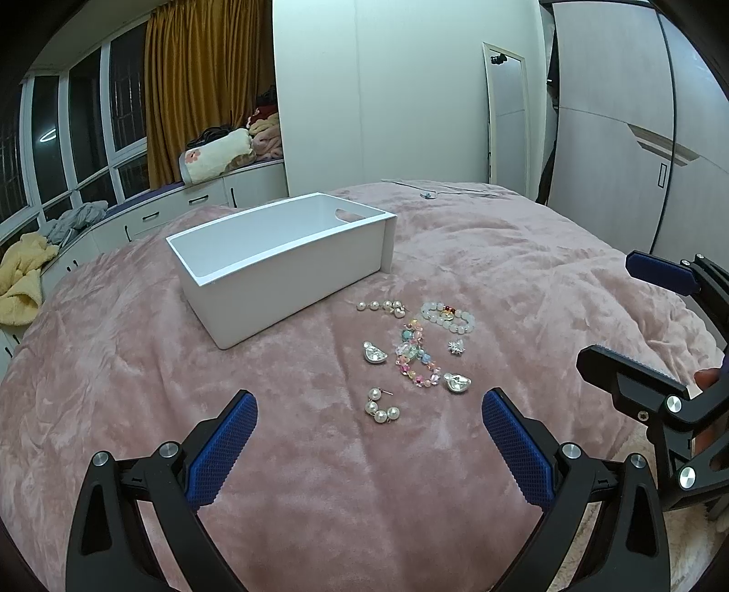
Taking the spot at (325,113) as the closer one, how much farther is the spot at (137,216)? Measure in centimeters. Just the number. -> 19.2
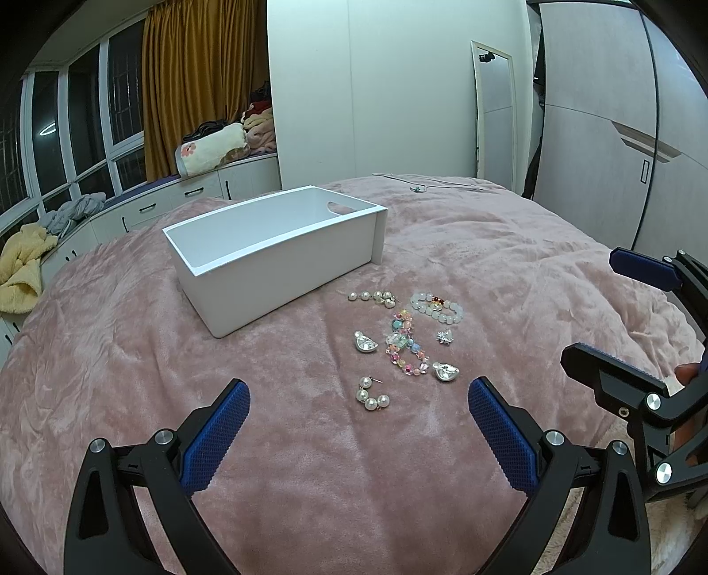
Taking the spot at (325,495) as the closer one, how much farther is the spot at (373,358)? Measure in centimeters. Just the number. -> 11.7
